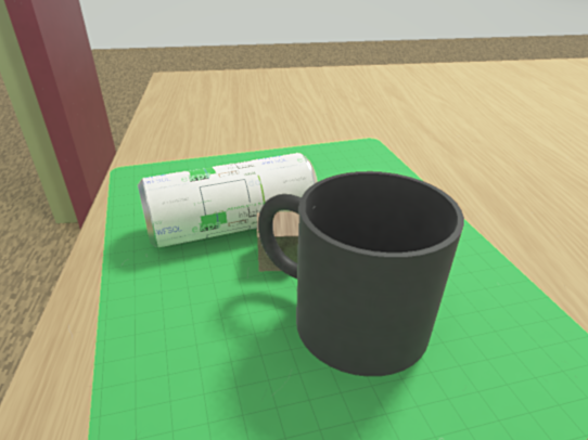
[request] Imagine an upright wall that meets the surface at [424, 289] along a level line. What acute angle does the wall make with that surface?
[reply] Approx. 0°.
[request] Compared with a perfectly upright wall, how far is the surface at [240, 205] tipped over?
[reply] Approx. 17°.
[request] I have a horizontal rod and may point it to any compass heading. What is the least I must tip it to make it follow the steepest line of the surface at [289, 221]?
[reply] Approx. 0°.
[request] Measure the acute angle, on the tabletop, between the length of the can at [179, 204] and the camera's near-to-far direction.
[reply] Approx. 68°.
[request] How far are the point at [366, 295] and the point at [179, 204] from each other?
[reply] Approx. 164 mm.
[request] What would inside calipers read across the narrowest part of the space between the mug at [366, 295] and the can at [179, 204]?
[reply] Approx. 46 mm.
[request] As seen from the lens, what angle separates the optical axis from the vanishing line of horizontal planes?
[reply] Approx. 33°.
